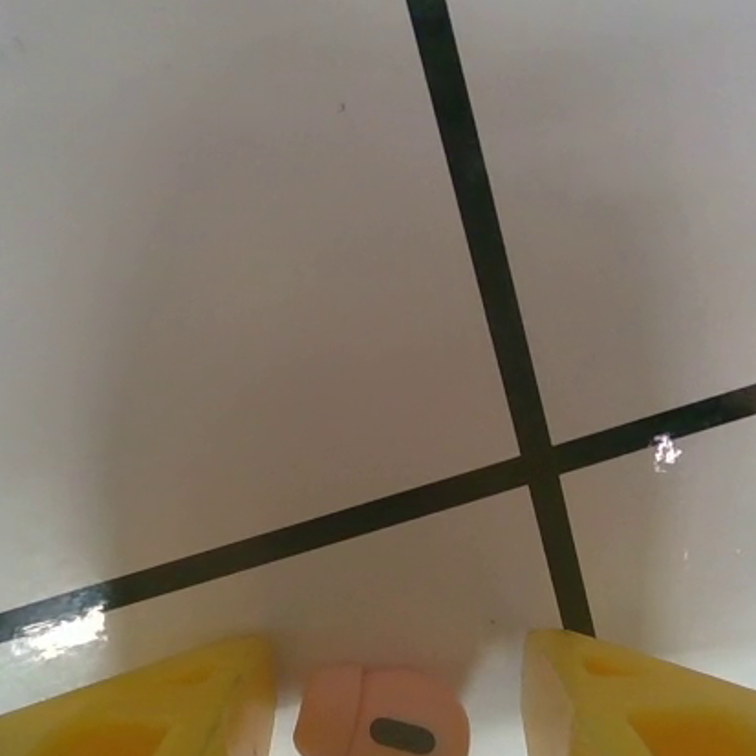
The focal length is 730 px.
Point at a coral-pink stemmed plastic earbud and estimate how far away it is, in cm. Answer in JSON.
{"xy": [390, 729], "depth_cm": 8.9}
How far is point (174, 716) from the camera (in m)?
0.069
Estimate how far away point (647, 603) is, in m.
0.096
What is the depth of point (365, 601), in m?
0.092
